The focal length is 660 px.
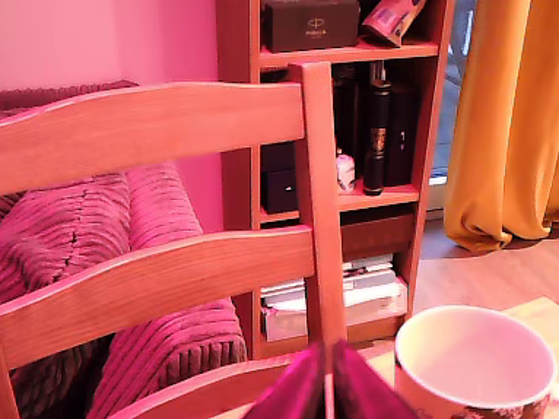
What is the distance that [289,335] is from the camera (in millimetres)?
1440

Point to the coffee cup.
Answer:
(480, 402)

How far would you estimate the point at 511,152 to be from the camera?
1.800m

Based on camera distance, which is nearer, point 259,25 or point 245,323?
point 259,25

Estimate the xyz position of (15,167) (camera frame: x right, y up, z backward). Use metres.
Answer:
(-0.181, 0.029, -0.461)

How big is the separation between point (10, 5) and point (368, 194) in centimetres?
78.3

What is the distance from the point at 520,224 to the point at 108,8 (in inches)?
51.06

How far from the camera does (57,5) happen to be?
1265mm

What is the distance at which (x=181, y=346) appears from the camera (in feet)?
2.186

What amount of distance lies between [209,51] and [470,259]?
99.8 cm

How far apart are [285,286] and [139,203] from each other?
0.580 m

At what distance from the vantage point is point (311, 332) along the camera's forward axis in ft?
2.130

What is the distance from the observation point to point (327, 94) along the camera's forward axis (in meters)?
0.567

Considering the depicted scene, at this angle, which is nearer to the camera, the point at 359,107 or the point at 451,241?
the point at 359,107

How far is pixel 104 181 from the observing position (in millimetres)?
927

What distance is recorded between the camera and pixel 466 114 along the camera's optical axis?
171.2cm

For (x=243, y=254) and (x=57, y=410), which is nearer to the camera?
(x=243, y=254)

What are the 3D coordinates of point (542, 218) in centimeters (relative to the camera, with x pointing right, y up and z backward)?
(78.0, -2.6, -193.8)
